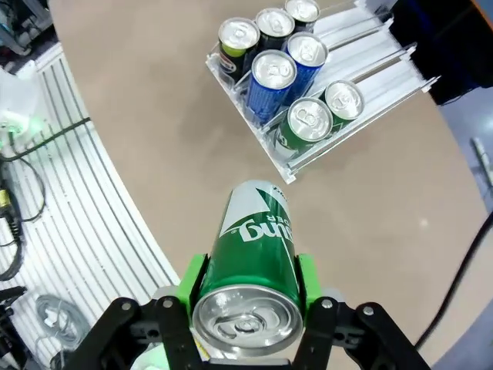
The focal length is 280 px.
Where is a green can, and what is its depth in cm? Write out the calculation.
Position in the image: (306, 122)
Edge pixels: (289, 109), (312, 144)
Apparent span = sqrt((312 - 289)^2 + (144 - 109)^2) = 42 px
Physical span: about 4.6 cm
Depth = focal length * physical span / apparent span = 280 * 4.6 / 42 = 30.7 cm
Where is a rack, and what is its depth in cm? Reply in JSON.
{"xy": [367, 57], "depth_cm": 45.3}
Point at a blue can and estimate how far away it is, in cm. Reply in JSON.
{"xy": [305, 48], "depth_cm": 30.0}
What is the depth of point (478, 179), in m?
1.436
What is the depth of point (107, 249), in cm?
52.9
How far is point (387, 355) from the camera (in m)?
0.075
